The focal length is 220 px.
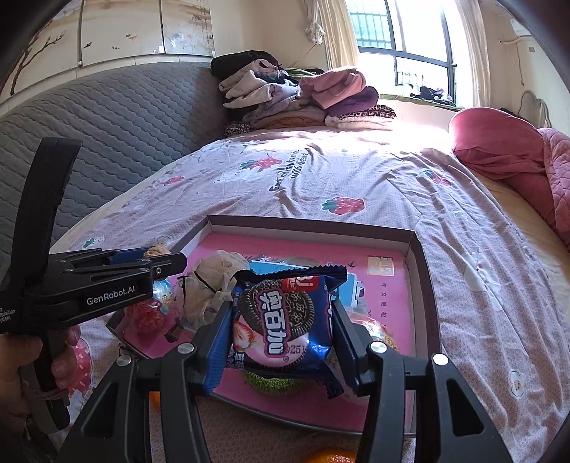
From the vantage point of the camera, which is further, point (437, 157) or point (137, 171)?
point (137, 171)

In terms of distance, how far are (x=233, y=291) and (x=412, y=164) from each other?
551 millimetres

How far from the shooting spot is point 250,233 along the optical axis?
0.32 m

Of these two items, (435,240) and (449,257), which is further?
(435,240)

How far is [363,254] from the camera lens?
256mm

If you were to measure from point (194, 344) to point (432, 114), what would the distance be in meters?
2.98

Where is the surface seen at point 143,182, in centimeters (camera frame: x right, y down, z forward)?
(-51.0, -24.5, 65.7)

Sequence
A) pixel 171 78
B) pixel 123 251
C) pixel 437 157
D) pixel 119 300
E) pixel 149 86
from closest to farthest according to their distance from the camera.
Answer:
pixel 119 300
pixel 123 251
pixel 437 157
pixel 149 86
pixel 171 78

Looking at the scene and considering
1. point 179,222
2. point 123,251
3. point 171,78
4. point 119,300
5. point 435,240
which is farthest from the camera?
point 171,78

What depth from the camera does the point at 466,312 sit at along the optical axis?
0.17 metres

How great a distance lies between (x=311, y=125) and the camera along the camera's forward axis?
3.426ft

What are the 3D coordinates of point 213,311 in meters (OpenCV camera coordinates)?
(-0.063, 0.057, 0.187)

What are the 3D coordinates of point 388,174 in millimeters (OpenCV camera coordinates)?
(233, -166, 423)

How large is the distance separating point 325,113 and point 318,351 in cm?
121.6

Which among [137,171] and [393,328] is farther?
[137,171]

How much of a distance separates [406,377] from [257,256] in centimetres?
23.6

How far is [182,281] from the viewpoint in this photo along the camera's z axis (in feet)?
0.68

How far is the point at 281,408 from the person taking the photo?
0.439ft

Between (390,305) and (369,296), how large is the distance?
0.02 m

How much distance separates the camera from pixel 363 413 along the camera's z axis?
0.388ft

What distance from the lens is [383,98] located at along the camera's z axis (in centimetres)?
195.2

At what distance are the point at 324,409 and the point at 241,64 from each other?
1.56 meters

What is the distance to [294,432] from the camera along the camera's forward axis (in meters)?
0.12
